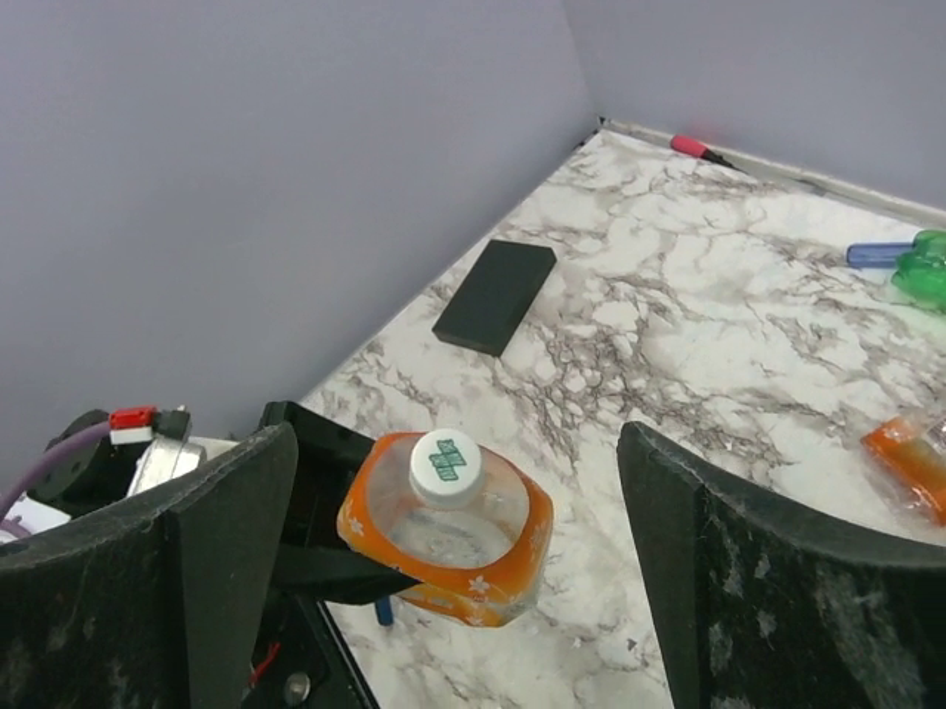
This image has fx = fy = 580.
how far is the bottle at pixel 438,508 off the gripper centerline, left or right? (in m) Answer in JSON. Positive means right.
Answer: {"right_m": -0.010}
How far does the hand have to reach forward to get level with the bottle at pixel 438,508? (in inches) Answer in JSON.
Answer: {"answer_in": 1.0}
